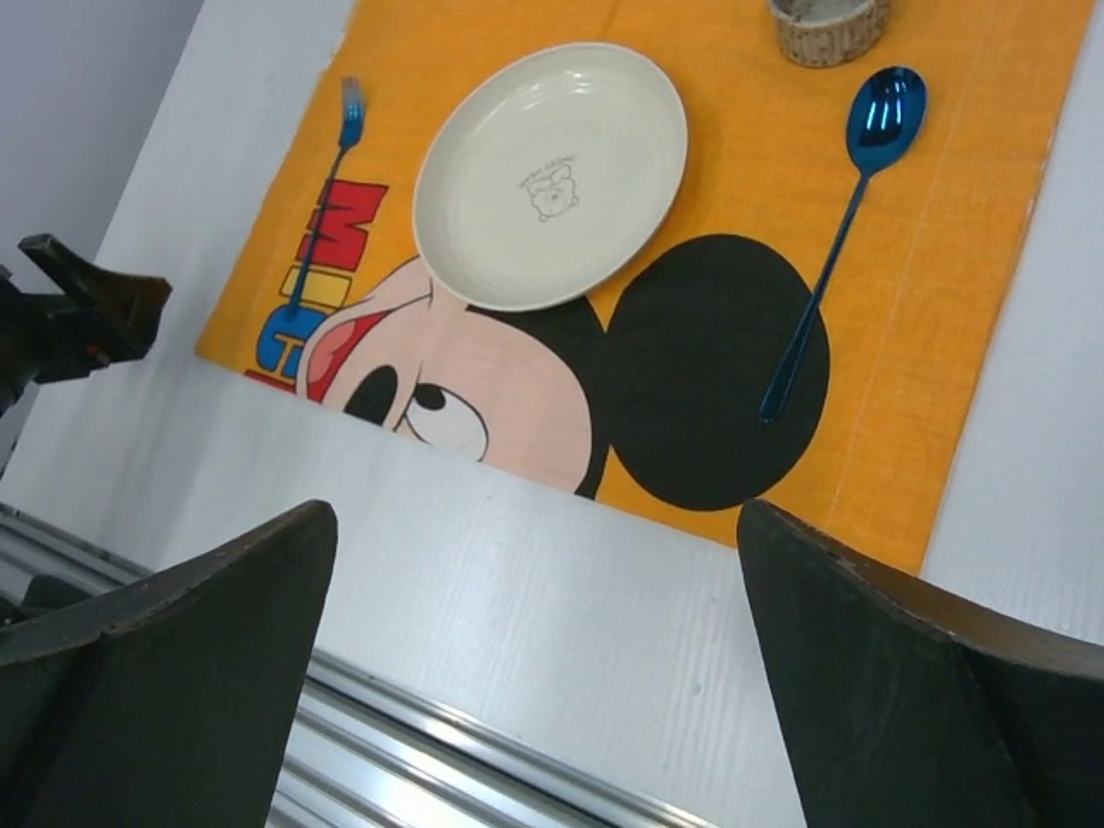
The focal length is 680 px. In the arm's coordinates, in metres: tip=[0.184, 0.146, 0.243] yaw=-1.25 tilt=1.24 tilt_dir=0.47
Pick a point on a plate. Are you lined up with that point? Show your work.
Plate: at (549, 176)
Going straight down, the gripper lands at: (724, 595)
Error right in the image ≈ -0.093 m
Error up in the image ≈ 0.285 m
Image right, in the arm's axes = (cos(yaw), sin(yaw)) = (cos(-1.25), sin(-1.25)) = (0.315, -0.949)
Image up, in the arm's axes = (-sin(yaw), cos(yaw)) = (0.949, 0.315)
Move = error right × image right + error up × image up = -0.093 × (0.315, -0.949) + 0.285 × (0.949, 0.315) = (0.241, 0.178) m
Target = tip + move = (0.184, 0.146) + (0.241, 0.178) = (0.425, 0.324) m
Distance to move = √(0.241² + 0.178²) = 0.300 m
Lined up (within 0.02 m)? 0.300 ≥ 0.02, so no
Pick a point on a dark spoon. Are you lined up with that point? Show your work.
Dark spoon: at (890, 102)
Going straight down, the gripper lands at: (724, 595)
Error right in the image ≈ 0.118 m
Error up in the image ≈ 0.254 m
Image right, in the arm's axes = (cos(yaw), sin(yaw)) = (cos(-1.25), sin(-1.25)) = (0.315, -0.949)
Image up, in the arm's axes = (-sin(yaw), cos(yaw)) = (0.949, 0.315)
Move = error right × image right + error up × image up = 0.118 × (0.315, -0.949) + 0.254 × (0.949, 0.315) = (0.278, -0.032) m
Target = tip + move = (0.184, 0.146) + (0.278, -0.032) = (0.462, 0.114) m
Distance to move = √(0.278² + (-0.032)²) = 0.280 m
Lined up (within 0.02 m)? 0.280 ≥ 0.02, so no
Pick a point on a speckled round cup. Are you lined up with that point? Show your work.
Speckled round cup: at (821, 33)
Going straight down, the gripper lands at: (724, 595)
Error right in the image ≈ 0.090 m
Error up in the image ≈ 0.310 m
Image right, in the arm's axes = (cos(yaw), sin(yaw)) = (cos(-1.25), sin(-1.25)) = (0.315, -0.949)
Image up, in the arm's axes = (-sin(yaw), cos(yaw)) = (0.949, 0.315)
Move = error right × image right + error up × image up = 0.090 × (0.315, -0.949) + 0.310 × (0.949, 0.315) = (0.323, 0.012) m
Target = tip + move = (0.184, 0.146) + (0.323, 0.012) = (0.507, 0.158) m
Distance to move = √(0.323² + 0.012²) = 0.323 m
Lined up (within 0.02 m)? 0.323 ≥ 0.02, so no
